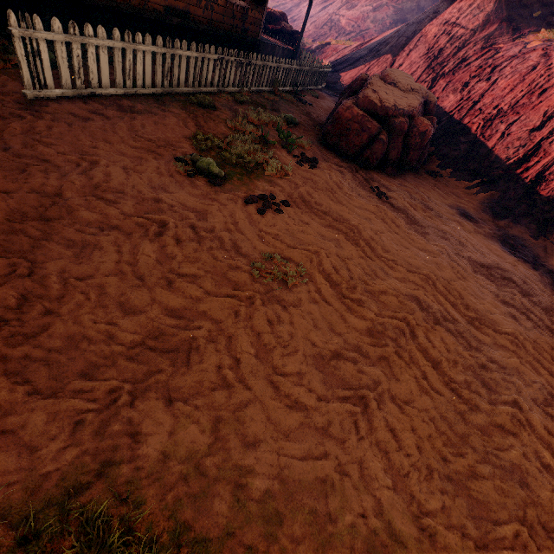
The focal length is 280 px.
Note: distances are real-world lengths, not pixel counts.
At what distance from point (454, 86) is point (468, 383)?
44.7 feet

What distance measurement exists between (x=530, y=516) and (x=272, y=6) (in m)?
82.2

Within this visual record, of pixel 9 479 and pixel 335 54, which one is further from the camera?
pixel 335 54

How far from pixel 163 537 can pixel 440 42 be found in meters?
18.8

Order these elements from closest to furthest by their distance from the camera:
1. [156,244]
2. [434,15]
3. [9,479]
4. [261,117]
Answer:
[9,479], [156,244], [261,117], [434,15]

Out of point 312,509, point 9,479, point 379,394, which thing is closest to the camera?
point 9,479

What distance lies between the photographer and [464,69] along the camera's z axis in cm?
1169

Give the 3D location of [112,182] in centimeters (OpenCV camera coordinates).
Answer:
(-201, -116, 338)

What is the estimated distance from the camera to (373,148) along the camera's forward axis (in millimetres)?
6957

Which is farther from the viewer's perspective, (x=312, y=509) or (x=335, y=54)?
(x=335, y=54)

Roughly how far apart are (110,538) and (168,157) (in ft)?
14.4

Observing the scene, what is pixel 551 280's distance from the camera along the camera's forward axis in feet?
19.9

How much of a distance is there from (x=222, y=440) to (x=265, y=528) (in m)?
0.54

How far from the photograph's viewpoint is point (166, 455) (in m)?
1.72

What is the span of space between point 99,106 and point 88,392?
16.7ft

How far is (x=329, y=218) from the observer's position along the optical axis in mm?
4578

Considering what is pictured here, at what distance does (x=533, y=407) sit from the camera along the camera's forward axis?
10.1ft

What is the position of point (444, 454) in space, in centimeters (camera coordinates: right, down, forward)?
(141, 149, 233)

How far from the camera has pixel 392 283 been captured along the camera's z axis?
385 cm

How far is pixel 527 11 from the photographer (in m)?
12.1

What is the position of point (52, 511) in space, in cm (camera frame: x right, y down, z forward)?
(-113, 118, 140)

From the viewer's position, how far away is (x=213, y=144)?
198 inches

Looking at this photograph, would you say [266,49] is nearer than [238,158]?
No
